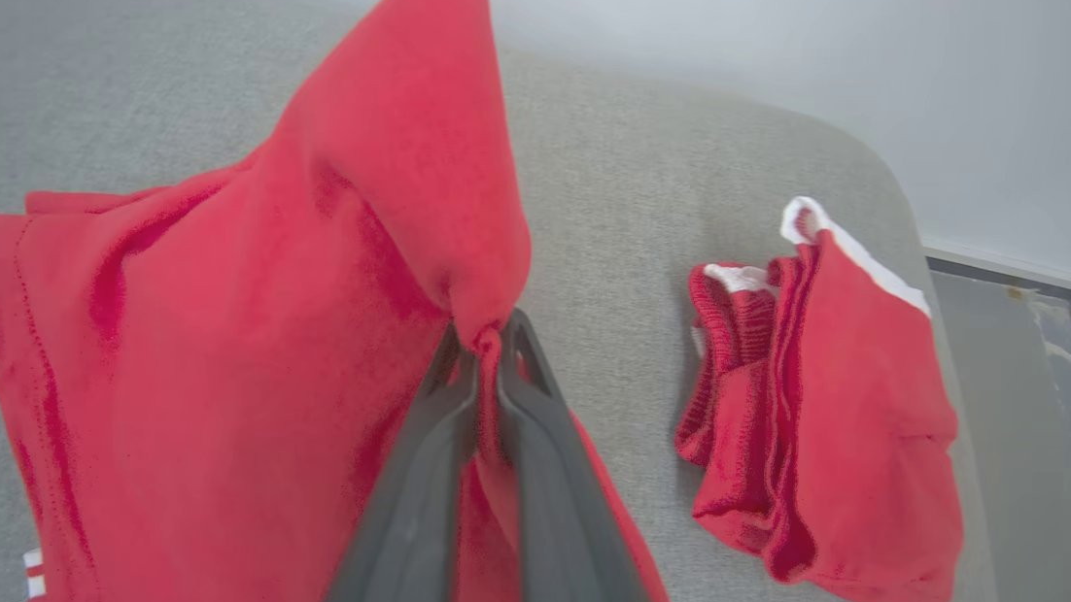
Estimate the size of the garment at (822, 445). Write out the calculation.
Physical span ~ 15.0 cm
Edge pixels: (810, 580), (842, 228)
Apparent span = sqrt((842 - 810)**2 + (580 - 228)**2) = 353 px
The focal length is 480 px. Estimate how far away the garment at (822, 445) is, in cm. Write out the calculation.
Depth = focal length * physical span / apparent span = 480 * 15.0 / 353 = 20.4 cm
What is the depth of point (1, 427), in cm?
17.1
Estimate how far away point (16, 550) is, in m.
0.16
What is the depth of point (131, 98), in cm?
23.0
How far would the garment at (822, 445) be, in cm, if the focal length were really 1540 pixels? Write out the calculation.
Depth = focal length * physical span / apparent span = 1540 * 15.0 / 353 = 65.4 cm
